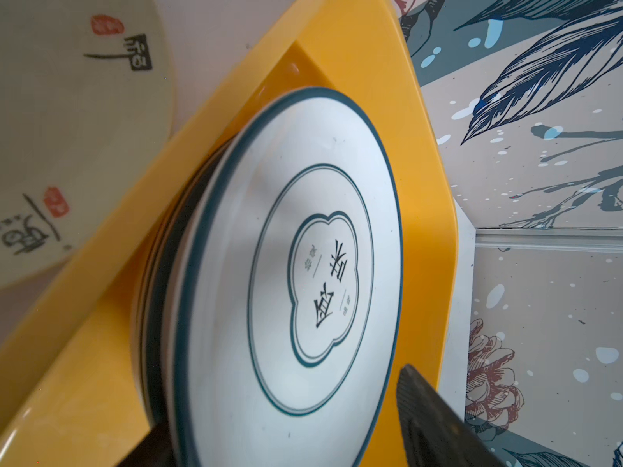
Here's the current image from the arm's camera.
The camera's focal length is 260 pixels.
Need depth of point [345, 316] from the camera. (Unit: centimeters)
15.8
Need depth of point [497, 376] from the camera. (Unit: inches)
25.6
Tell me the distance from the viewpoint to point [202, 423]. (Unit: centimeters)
7.2
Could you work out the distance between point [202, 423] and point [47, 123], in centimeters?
11.0
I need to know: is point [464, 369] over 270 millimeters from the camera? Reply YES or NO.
YES
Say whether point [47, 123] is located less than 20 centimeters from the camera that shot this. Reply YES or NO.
YES
